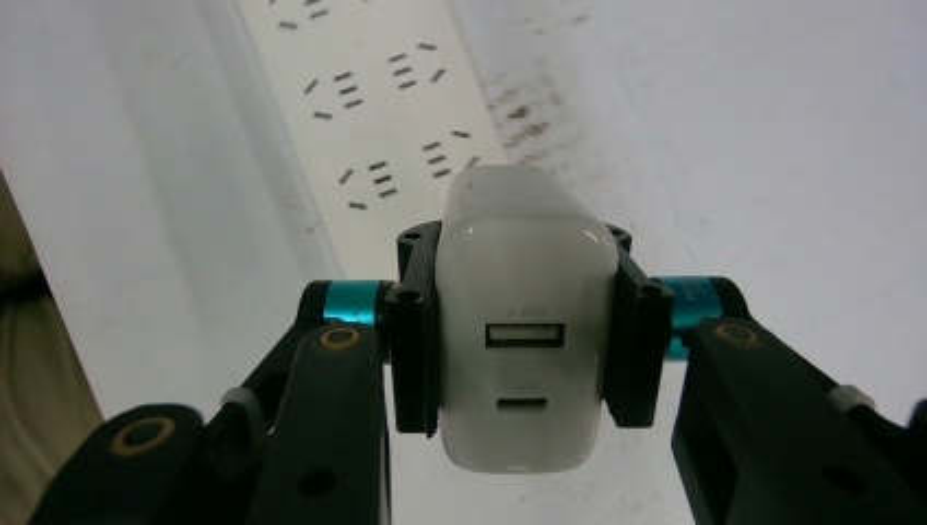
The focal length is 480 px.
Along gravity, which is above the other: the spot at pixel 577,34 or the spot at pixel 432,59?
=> the spot at pixel 432,59
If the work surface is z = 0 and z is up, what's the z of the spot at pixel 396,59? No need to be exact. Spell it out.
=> three centimetres
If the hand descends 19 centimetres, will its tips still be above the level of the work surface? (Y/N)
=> N
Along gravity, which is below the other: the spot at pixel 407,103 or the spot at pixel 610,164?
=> the spot at pixel 610,164
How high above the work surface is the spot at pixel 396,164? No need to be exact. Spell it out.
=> three centimetres
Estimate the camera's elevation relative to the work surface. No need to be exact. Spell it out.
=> twenty-four centimetres
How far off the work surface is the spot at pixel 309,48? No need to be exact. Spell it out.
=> three centimetres
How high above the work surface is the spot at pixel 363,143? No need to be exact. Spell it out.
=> three centimetres
